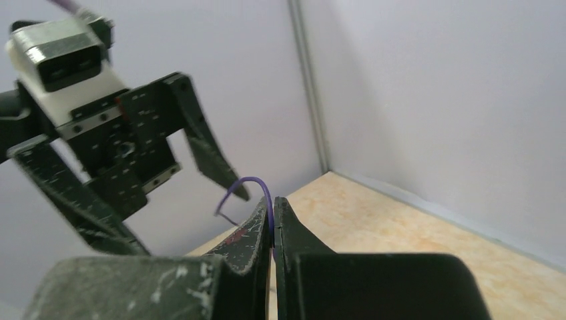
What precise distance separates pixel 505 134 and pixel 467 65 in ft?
0.474

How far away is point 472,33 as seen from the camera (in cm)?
50.1

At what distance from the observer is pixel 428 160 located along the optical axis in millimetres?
691

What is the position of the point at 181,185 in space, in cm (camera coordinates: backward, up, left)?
(-78.0, -6.4, 27.4)

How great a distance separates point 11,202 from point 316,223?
684 mm

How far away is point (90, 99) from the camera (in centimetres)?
22.0

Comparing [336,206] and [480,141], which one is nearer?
[480,141]

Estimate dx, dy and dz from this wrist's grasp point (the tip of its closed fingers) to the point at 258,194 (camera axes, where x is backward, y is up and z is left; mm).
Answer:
(-769, -82, 74)

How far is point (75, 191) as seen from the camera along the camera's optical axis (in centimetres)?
19.8

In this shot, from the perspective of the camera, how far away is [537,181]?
1.689ft

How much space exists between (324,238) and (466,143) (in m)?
0.382

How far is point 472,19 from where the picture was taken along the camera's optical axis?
1.614ft

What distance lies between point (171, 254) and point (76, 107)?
691 mm

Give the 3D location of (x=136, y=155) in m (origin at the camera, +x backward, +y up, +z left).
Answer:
(-0.255, 0.006, 0.130)

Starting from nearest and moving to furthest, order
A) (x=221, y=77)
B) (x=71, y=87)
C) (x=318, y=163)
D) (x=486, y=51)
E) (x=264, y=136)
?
1. (x=71, y=87)
2. (x=486, y=51)
3. (x=221, y=77)
4. (x=264, y=136)
5. (x=318, y=163)

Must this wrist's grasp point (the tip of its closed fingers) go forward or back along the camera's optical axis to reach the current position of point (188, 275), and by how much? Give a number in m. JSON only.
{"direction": "back", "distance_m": 0.117}

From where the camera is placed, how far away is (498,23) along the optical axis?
46.4cm

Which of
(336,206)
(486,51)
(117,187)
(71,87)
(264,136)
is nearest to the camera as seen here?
(71,87)

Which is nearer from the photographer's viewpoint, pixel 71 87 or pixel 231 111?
pixel 71 87

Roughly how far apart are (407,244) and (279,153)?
459 mm

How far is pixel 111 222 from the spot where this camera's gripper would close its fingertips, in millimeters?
130

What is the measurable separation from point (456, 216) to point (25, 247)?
0.982 meters

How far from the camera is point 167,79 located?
0.803 feet

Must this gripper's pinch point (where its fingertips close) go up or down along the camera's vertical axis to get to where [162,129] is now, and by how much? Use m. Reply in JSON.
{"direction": "up", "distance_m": 0.050}

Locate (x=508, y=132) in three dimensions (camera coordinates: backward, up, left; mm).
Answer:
(-519, 54, -411)

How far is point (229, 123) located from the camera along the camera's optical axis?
81.1cm
